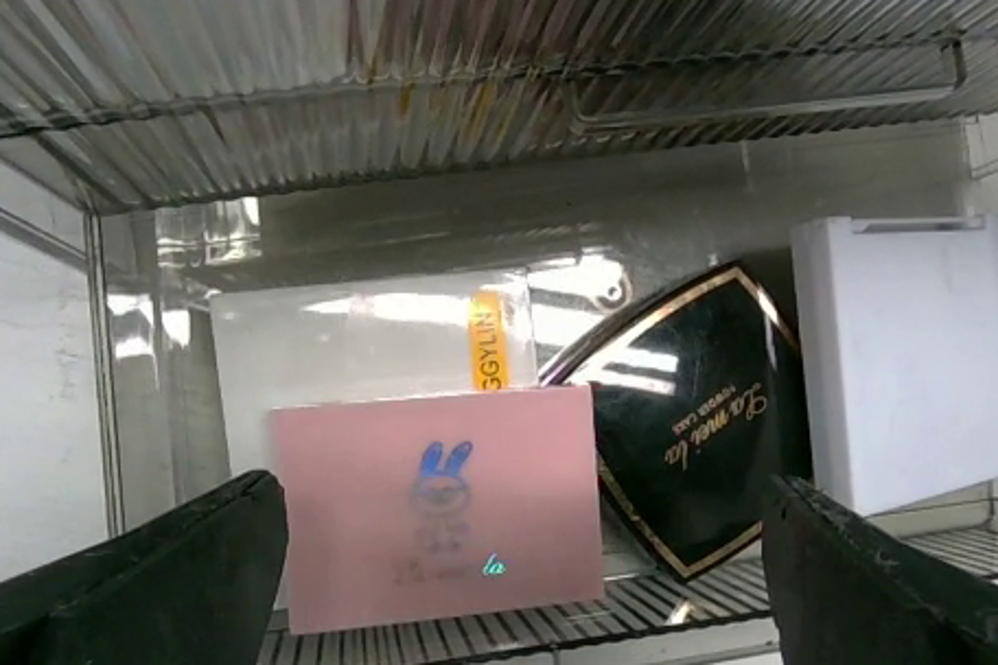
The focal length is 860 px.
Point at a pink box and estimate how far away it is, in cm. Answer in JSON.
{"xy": [438, 508], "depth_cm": 19.5}
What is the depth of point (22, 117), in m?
0.11
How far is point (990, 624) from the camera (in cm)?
8.1
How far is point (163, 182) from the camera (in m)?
0.15
